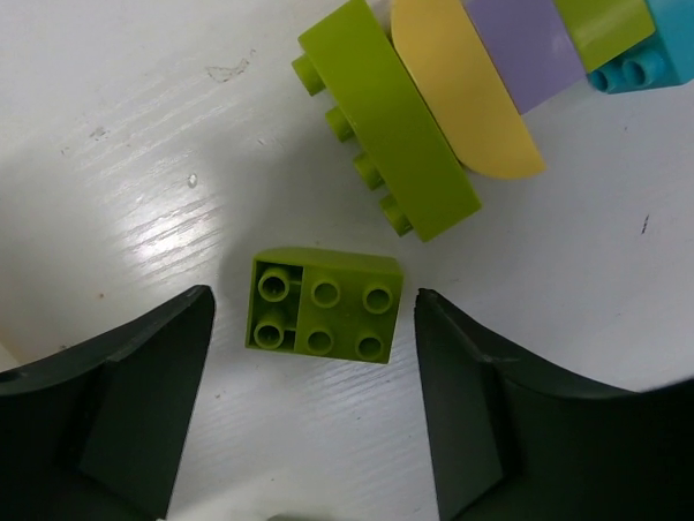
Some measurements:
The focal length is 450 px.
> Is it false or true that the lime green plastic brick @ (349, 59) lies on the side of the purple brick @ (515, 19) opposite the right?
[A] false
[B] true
[B]
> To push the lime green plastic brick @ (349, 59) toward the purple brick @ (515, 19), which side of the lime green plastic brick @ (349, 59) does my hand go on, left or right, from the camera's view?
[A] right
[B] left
[B]
